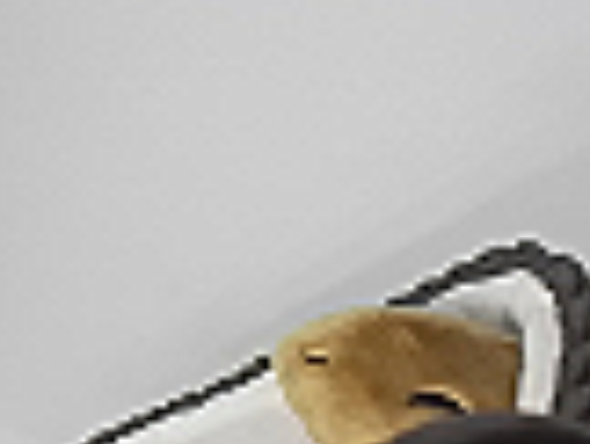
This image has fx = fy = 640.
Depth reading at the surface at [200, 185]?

Looks like 0.525 metres.

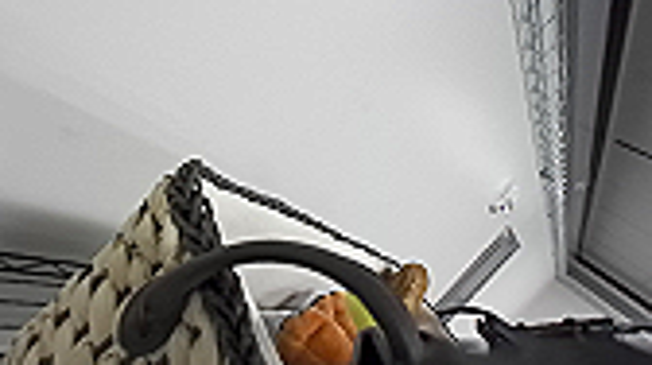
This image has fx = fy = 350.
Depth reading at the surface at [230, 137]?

Looks like 0.523 metres.

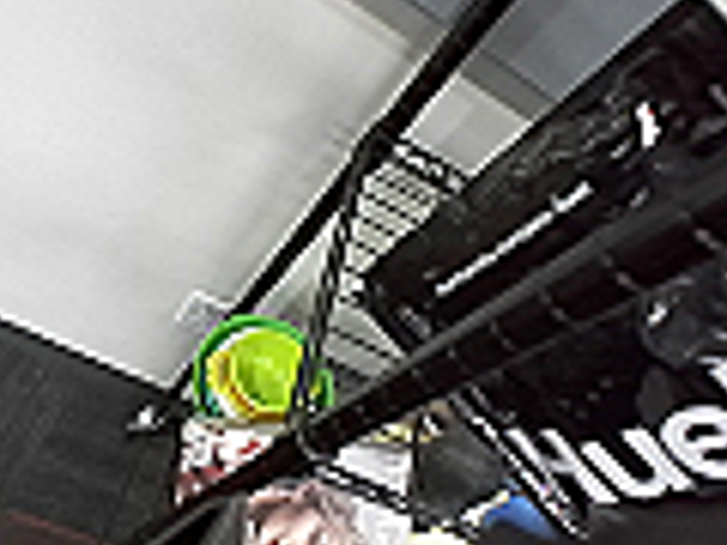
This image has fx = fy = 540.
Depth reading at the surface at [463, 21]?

Looks like 0.449 metres.

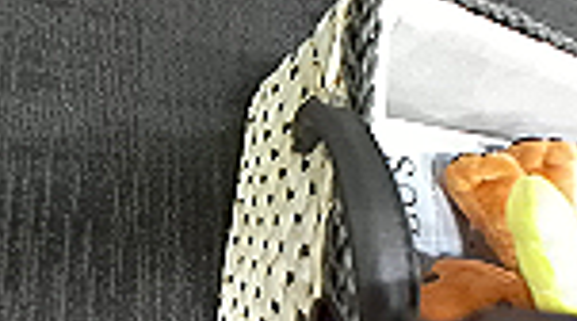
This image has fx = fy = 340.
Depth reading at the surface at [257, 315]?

Looks like 0.210 metres.

